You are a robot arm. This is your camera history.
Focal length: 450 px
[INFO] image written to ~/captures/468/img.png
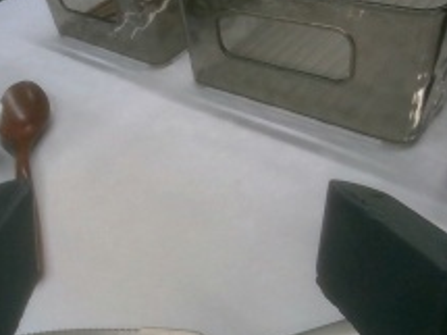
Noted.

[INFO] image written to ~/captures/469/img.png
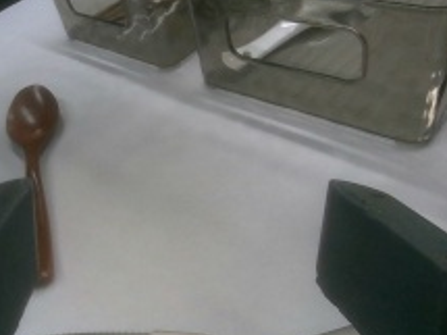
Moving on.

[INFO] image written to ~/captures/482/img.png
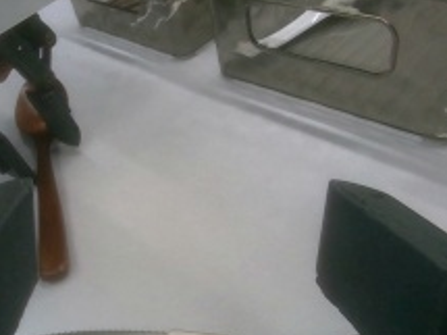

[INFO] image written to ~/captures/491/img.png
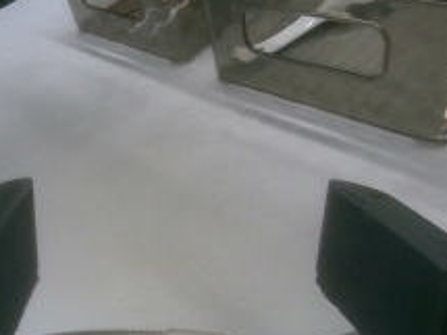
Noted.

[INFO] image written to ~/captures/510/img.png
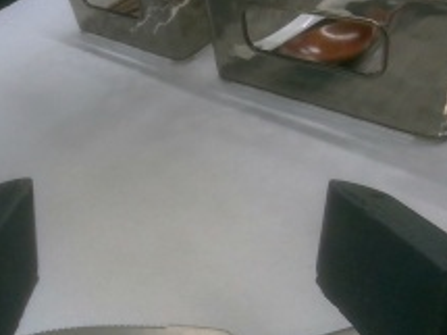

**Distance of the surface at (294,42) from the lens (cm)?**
30.5

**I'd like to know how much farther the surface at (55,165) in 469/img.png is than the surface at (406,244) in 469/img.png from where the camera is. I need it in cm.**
20.6

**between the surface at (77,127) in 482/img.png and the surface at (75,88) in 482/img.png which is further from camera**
surface at (75,88) in 482/img.png

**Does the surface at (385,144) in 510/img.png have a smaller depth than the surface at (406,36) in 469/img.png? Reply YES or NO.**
NO

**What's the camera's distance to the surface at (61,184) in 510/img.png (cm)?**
26.9

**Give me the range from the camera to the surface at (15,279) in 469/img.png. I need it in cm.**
8.1

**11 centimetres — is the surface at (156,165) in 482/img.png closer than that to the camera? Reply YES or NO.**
NO

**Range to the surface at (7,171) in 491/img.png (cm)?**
28.4

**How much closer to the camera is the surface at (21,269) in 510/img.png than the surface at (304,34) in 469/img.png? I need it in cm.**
25.4

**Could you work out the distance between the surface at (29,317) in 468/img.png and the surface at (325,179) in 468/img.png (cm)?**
16.4

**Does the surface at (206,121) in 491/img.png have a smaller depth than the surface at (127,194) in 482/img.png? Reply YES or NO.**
NO

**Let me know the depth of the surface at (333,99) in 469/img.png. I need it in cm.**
26.5

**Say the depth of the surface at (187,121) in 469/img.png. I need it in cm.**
30.0

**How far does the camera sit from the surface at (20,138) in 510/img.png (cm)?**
31.1

